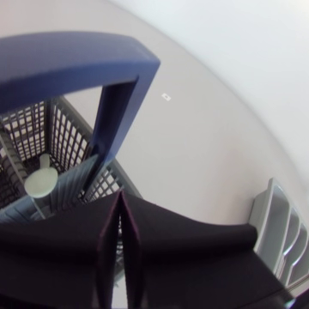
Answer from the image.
- How far does the camera sit from the spot at pixel <207, 185> (cm)? Leave out the unit.
= 33.2
- Please tell me the depth of the spot at pixel <157, 137> as seen from the camera. Use cm. Leave out the unit.
= 32.6
- Find the distance between the spot at pixel <256, 211> and the camera. Use cm. Leave out the unit.
= 33.1
- Is it the case that the spot at pixel <201, 141> is closer to the camera than the spot at pixel <143, 126>? Reply YES or NO.
= NO
- Check whether the distance from the camera to the spot at pixel <230, 123> exceeds 26 centimeters. Reply YES or NO.
= YES
- For this image, determine the depth of the spot at pixel <249, 174>. Use cm. Leave out the unit.
= 40.6
